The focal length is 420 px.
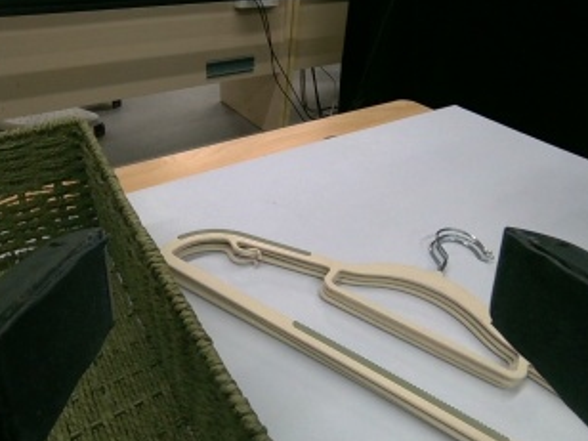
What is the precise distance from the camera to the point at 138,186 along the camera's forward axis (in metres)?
0.496

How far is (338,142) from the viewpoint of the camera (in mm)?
593

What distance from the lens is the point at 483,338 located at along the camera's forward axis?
33.0 centimetres

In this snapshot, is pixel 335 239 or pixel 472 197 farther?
pixel 472 197

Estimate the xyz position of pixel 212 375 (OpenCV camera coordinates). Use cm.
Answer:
(-3.1, 5.9, 15.5)

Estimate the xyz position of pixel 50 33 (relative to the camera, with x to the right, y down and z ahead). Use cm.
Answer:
(-73.6, -56.7, 118.4)

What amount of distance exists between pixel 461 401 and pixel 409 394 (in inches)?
1.38

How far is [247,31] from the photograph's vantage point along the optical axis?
157.1 cm

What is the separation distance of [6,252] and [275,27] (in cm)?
152.9

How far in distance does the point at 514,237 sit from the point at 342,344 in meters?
0.243

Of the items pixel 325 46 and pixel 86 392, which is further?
pixel 325 46

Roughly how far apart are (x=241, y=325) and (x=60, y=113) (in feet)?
5.976

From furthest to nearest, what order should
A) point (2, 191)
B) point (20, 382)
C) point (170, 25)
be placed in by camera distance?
point (170, 25) → point (2, 191) → point (20, 382)

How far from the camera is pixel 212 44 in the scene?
4.975ft

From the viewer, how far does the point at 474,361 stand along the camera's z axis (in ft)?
0.998

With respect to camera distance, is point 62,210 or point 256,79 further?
point 256,79

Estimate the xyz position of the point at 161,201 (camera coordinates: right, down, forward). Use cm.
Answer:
(-14.5, -2.1, 44.2)

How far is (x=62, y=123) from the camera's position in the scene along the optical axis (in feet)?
1.015

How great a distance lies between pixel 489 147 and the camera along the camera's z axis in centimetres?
61.6

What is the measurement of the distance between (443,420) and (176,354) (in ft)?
0.581

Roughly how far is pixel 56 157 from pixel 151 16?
1.226 metres

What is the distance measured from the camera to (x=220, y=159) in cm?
56.8

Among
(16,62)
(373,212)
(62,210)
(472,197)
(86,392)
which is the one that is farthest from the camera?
(16,62)
